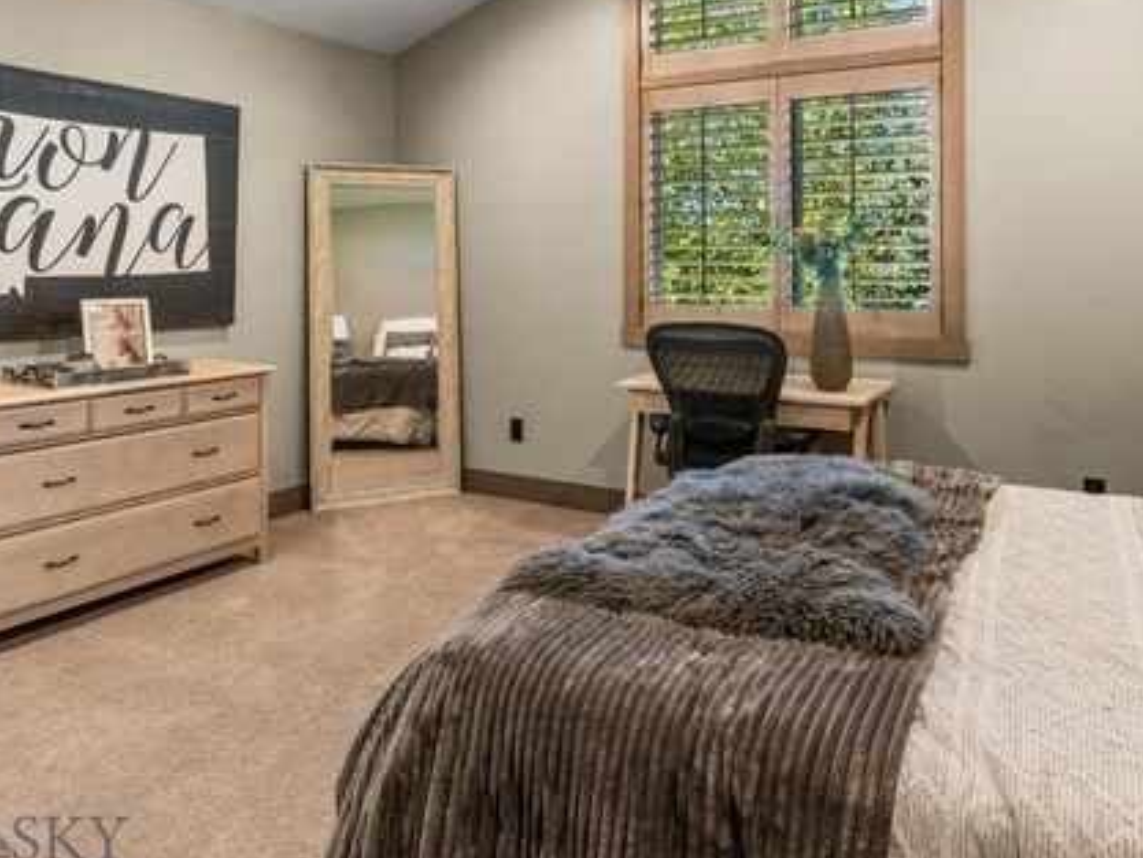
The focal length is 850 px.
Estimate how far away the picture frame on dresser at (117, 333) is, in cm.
334.0
